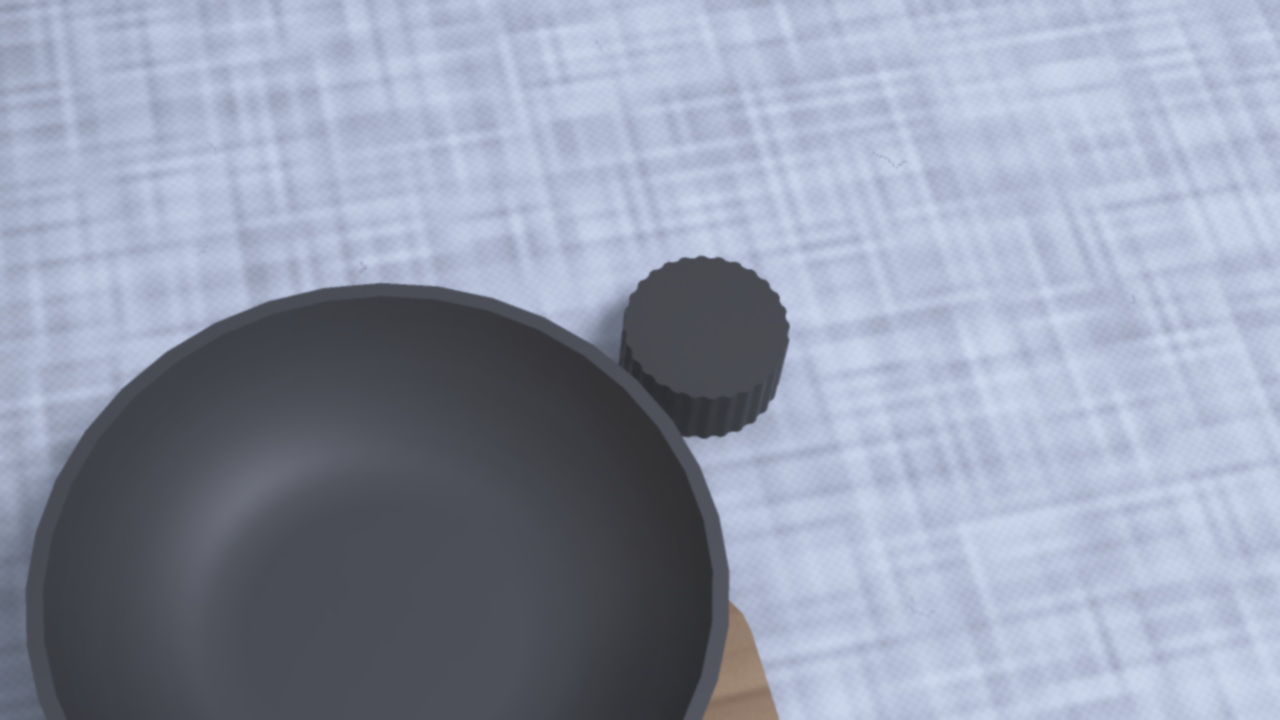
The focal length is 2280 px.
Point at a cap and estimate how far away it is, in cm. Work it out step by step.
Pixel: (706, 343)
Opposite edges: (649, 274), (767, 405)
Apparent size = sqrt((767 - 649)^2 + (405 - 274)^2) = 176 px
Real size ≈ 3.5 cm
Distance from the camera = focal length * real size / apparent size = 2280 * 3.5 / 176 = 45.3 cm
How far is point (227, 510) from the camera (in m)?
0.430
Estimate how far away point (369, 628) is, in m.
0.423
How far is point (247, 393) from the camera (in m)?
0.433
